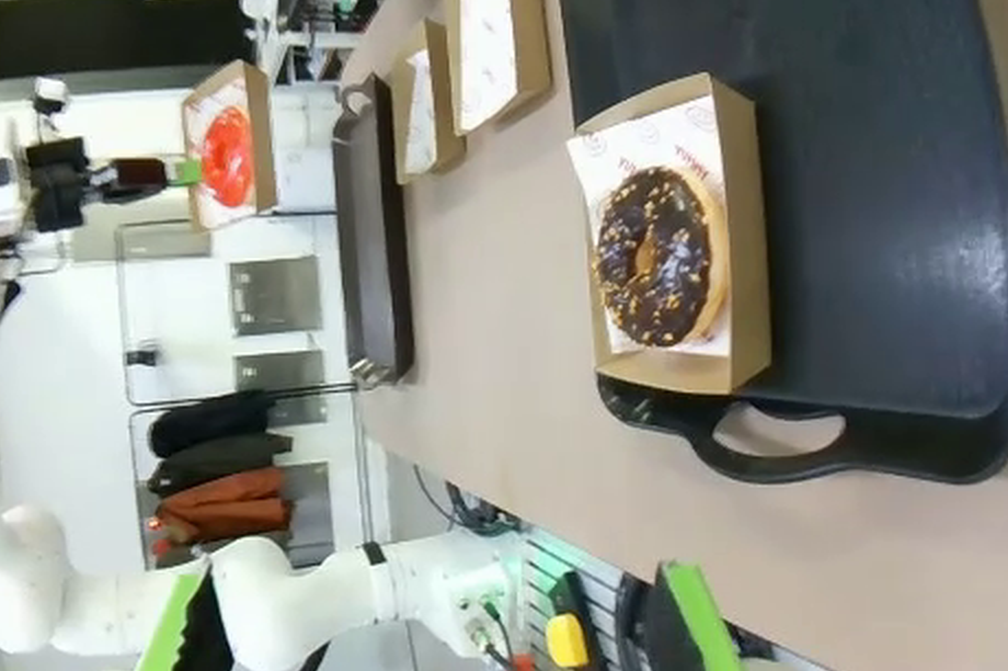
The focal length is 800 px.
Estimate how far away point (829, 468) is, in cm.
28.7
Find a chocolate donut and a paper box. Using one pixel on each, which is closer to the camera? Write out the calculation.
Chocolate donut: at (662, 257), depth ≈ 38.0 cm
Paper box: at (428, 143), depth ≈ 78.5 cm
Depths: 38.0 < 78.5
Closer: chocolate donut
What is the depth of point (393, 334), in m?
0.929
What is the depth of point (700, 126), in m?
0.342
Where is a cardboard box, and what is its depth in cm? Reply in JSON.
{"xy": [500, 66], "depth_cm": 60.1}
